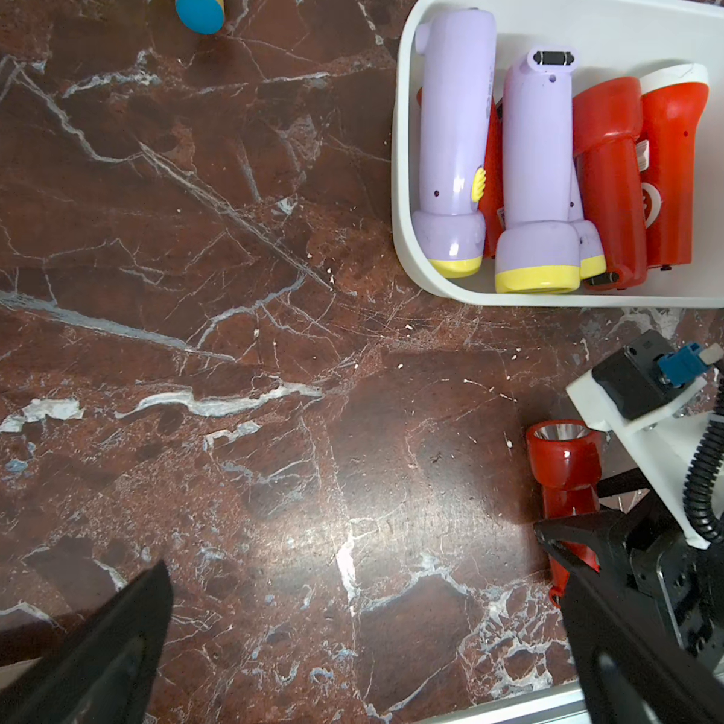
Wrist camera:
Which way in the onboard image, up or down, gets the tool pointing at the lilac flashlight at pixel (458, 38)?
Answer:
up
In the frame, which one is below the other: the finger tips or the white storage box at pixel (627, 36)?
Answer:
the finger tips
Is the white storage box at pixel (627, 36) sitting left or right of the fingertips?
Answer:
right
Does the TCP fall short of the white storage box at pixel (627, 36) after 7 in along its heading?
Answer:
yep
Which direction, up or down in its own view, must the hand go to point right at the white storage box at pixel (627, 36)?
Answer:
up
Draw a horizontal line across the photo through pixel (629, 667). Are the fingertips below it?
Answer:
nope
